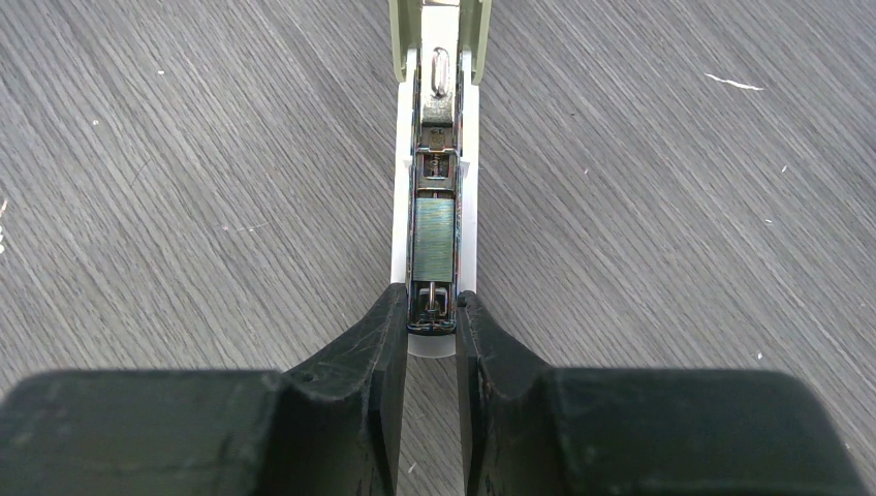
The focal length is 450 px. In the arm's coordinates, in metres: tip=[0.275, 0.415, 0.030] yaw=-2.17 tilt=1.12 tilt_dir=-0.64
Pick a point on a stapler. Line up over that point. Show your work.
Stapler: pixel (435, 196)
Spot straight below the gripper: (431, 300)
Gap right in the image ≈ 0.000 m
Gap up in the image ≈ 0.032 m
Image right, in the arm's axes = (cos(yaw), sin(yaw)) = (cos(-2.17), sin(-2.17)) = (-0.564, -0.826)
Image up, in the arm's axes = (-sin(yaw), cos(yaw)) = (0.826, -0.564)
Move = gap right * image right + gap up * image up = 0.000 * (-0.564, -0.826) + 0.032 * (0.826, -0.564) = (0.026, -0.018) m
Target = tip + move = (0.275, 0.415) + (0.026, -0.018) = (0.301, 0.397) m
Length of the move = sqrt(0.026^2 + (-0.018)^2) = 0.032 m
Lined up already (within 0.02 m)? 0.032 >= 0.02, so no
